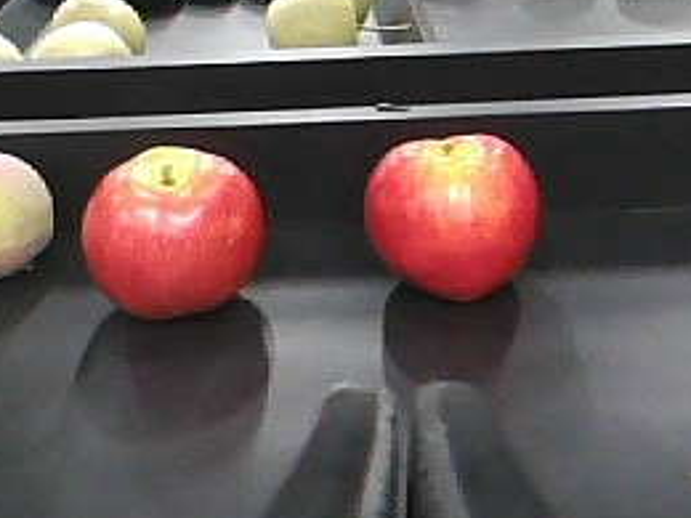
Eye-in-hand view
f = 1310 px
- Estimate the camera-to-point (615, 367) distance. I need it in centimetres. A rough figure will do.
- 67 cm
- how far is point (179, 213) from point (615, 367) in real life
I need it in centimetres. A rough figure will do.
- 24 cm
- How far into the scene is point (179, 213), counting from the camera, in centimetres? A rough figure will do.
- 70 cm
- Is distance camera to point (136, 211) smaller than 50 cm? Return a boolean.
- False
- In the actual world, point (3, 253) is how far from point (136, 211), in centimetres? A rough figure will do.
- 12 cm
